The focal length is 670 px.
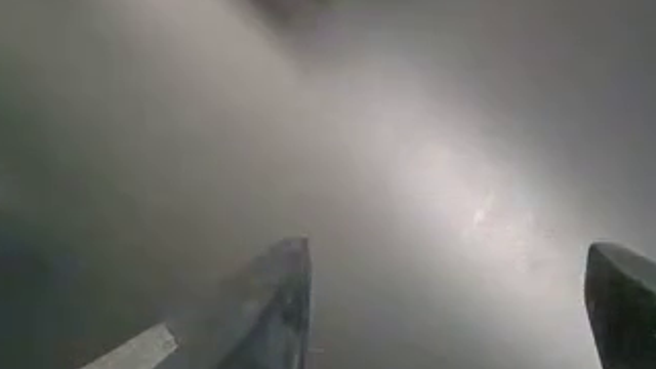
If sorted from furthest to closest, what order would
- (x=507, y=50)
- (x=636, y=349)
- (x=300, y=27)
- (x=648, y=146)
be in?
(x=300, y=27), (x=507, y=50), (x=648, y=146), (x=636, y=349)

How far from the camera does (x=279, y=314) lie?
0.088m

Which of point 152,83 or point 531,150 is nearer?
point 531,150

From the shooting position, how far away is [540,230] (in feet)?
0.950

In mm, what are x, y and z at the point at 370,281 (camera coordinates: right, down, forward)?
(20, 43, 301)

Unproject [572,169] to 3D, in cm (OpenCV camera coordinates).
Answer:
(11.2, -0.7, 29.5)

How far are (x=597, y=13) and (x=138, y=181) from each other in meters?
0.245

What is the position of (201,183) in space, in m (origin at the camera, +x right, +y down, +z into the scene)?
(-0.061, -0.001, 0.337)

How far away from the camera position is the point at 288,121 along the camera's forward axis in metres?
0.337

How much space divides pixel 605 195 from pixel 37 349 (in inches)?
10.72

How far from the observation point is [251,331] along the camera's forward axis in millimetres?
78

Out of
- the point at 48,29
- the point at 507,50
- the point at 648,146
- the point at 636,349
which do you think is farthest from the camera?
the point at 48,29

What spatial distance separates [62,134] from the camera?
36.7cm

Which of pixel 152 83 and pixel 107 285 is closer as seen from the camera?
pixel 107 285

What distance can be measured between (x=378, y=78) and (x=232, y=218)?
0.099 m

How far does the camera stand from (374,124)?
0.326 m

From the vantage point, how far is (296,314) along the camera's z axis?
96mm

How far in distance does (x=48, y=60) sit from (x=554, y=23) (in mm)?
278

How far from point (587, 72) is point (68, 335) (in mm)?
276

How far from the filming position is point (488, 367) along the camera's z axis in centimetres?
27.6

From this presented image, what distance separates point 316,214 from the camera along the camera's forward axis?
12.50 inches

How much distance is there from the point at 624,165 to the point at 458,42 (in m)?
0.101

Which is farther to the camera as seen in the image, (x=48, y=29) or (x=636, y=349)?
(x=48, y=29)
